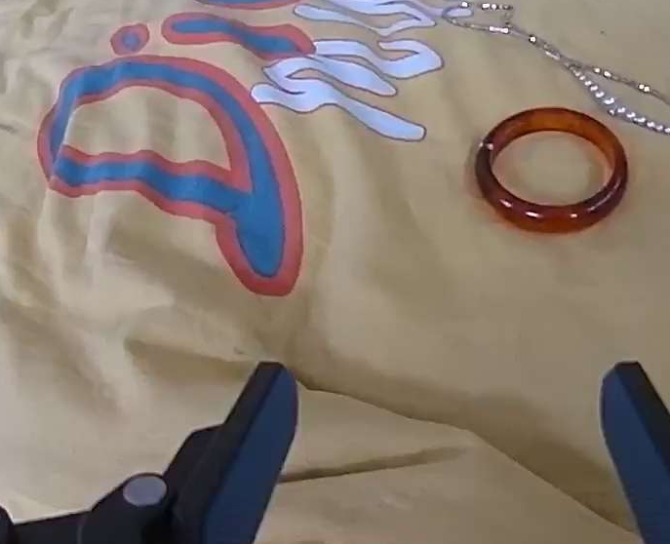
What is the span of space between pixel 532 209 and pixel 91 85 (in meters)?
0.32

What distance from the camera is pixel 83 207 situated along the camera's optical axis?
328 mm

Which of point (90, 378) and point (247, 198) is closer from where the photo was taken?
point (90, 378)

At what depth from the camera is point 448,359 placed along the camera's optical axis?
0.23m

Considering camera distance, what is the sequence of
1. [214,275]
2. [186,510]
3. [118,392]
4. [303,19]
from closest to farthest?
[186,510], [118,392], [214,275], [303,19]

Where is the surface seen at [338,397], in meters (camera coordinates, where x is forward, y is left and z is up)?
(0.236, -0.001, -0.050)

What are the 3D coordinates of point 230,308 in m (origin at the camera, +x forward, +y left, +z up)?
(0.264, 0.047, -0.017)

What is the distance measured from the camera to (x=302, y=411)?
0.755ft

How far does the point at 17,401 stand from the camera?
0.27 metres

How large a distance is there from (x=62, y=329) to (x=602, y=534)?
262 mm

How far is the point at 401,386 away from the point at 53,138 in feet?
0.97

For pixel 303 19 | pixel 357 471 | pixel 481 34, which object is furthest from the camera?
pixel 303 19

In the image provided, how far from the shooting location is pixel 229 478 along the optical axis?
0.09 metres

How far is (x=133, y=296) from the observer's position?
0.878 feet

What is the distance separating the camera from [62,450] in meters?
0.24

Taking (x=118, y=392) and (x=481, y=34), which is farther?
(x=481, y=34)

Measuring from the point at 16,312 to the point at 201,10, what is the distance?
0.26 m

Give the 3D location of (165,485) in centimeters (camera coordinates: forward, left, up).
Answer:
(8.3, 2.6, -3.1)

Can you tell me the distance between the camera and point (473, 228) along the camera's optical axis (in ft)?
0.87

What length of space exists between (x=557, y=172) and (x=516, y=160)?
0.02m

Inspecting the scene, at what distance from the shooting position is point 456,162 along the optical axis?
11.35 inches

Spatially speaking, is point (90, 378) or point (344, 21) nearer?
point (90, 378)

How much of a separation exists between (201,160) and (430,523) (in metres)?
0.22
